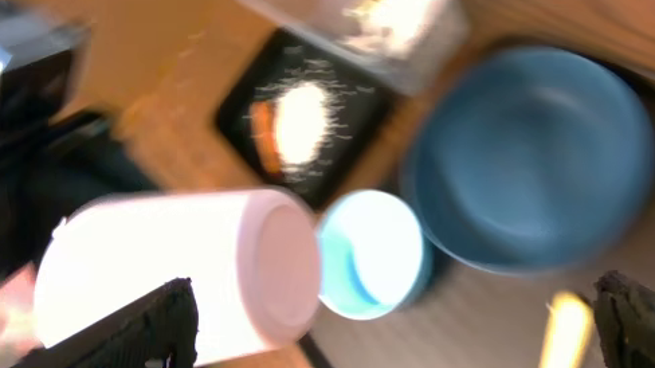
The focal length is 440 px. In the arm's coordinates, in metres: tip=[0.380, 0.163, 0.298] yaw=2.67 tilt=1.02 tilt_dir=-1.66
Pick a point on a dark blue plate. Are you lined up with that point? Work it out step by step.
Dark blue plate: pixel (528, 176)
Spot straight below the gripper: (599, 364)
Offset right in the image ~ -0.029 m
Offset up in the image ~ 0.159 m
Image right, in the arm's axes = (cos(yaw), sin(yaw)) = (cos(2.67), sin(2.67)) = (-0.891, 0.454)
Image up, in the arm's axes = (-sin(yaw), cos(yaw)) = (-0.454, -0.891)
Move = offset right * image right + offset up * image up = -0.029 * (-0.891, 0.454) + 0.159 * (-0.454, -0.891) = (-0.046, -0.155) m
Target = tip + move = (0.380, 0.163) + (-0.046, -0.155) = (0.334, 0.008) m
Length of the move = sqrt((-0.046)**2 + (-0.155)**2) = 0.162 m
Lined up (within 0.02 m)? 0.162 >= 0.02, so no
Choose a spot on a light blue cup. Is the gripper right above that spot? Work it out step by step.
Light blue cup: pixel (375, 249)
Spot straight below the gripper: (599, 364)
Offset right in the image ~ -0.196 m
Offset up in the image ~ 0.113 m
Image right, in the arm's axes = (cos(yaw), sin(yaw)) = (cos(2.67), sin(2.67)) = (-0.891, 0.454)
Image up, in the arm's axes = (-sin(yaw), cos(yaw)) = (-0.454, -0.891)
Move = offset right * image right + offset up * image up = -0.196 * (-0.891, 0.454) + 0.113 * (-0.454, -0.891) = (0.123, -0.190) m
Target = tip + move = (0.380, 0.163) + (0.123, -0.190) = (0.503, -0.027) m
Length of the move = sqrt(0.123**2 + (-0.190)**2) = 0.226 m
Lined up (within 0.02 m)? 0.226 >= 0.02, so no
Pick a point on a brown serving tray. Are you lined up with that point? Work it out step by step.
Brown serving tray: pixel (452, 347)
Spot straight below the gripper: (599, 364)
Offset right in the image ~ -0.117 m
Offset up in the image ~ 0.017 m
Image right, in the arm's axes = (cos(yaw), sin(yaw)) = (cos(2.67), sin(2.67)) = (-0.891, 0.454)
Image up, in the arm's axes = (-sin(yaw), cos(yaw)) = (-0.454, -0.891)
Move = offset right * image right + offset up * image up = -0.117 * (-0.891, 0.454) + 0.017 * (-0.454, -0.891) = (0.097, -0.068) m
Target = tip + move = (0.380, 0.163) + (0.097, -0.068) = (0.477, 0.095) m
Length of the move = sqrt(0.097**2 + (-0.068)**2) = 0.118 m
Lined up (within 0.02 m)? 0.118 >= 0.02, so no
